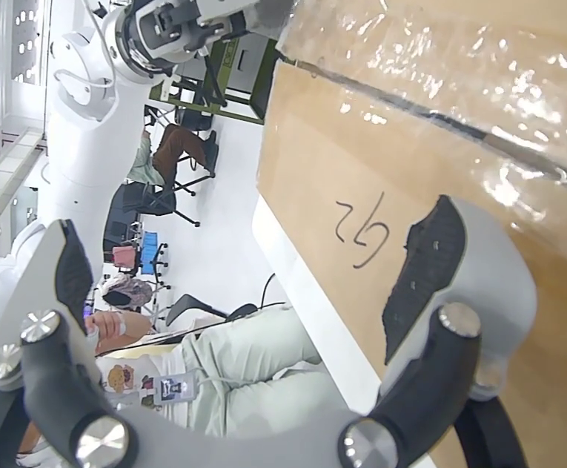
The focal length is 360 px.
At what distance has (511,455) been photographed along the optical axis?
0.241 feet

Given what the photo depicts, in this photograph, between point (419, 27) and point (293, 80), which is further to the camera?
point (293, 80)

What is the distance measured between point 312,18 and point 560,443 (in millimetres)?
264

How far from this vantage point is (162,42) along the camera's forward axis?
266 millimetres

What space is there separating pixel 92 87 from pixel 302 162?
242 millimetres

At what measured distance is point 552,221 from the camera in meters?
0.110

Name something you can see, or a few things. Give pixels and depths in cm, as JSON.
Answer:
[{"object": "tape", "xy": [492, 70], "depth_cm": 12.7}]

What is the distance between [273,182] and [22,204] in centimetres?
689.9

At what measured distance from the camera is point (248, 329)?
95.3 cm

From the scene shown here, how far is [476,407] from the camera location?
0.082 metres

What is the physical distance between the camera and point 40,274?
8.8cm

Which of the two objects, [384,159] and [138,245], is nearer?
[384,159]

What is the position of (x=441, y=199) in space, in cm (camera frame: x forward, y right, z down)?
(10.3, 4.4, -1.0)

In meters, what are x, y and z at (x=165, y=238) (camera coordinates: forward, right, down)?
(4.083, -1.432, 0.063)

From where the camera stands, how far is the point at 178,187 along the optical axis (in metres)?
3.213

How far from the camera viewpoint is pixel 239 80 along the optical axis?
188.0 cm

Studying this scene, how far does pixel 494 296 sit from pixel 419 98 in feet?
0.348

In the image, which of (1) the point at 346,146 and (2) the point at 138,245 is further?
(2) the point at 138,245
